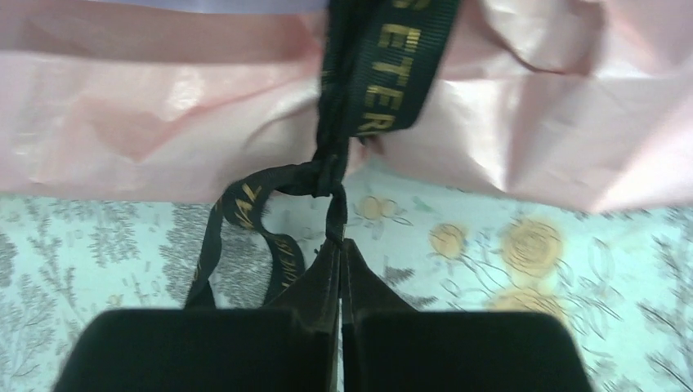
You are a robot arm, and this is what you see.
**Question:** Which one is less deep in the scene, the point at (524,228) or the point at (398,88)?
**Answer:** the point at (398,88)

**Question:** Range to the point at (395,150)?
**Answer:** 13.4cm

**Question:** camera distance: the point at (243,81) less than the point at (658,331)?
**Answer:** yes

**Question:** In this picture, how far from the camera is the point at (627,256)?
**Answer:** 16.2cm

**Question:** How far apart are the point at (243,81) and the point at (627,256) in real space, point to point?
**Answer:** 18.9cm

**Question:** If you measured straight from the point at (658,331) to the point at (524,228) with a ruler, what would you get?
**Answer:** 7.6cm

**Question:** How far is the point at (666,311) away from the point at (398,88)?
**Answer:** 16.7cm

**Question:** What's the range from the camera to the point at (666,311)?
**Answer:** 16.1cm

